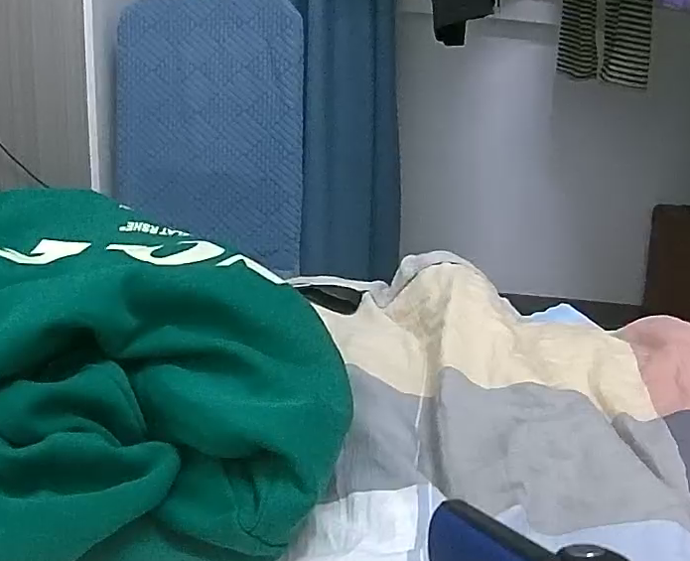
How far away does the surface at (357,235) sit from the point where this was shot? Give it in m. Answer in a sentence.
From the viewpoint of this photo, the surface at (357,235) is 2.29 m away.
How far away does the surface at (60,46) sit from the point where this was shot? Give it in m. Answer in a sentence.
From the viewpoint of this photo, the surface at (60,46) is 1.35 m away.
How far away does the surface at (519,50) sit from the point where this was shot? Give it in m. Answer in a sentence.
From the viewpoint of this photo, the surface at (519,50) is 2.27 m away.
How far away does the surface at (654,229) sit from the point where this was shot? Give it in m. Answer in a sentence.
From the viewpoint of this photo, the surface at (654,229) is 2.41 m away.
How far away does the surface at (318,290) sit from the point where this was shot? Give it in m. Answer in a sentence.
From the viewpoint of this photo, the surface at (318,290) is 0.79 m away.
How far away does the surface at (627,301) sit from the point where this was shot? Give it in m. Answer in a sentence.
From the viewpoint of this photo, the surface at (627,301) is 2.53 m away.
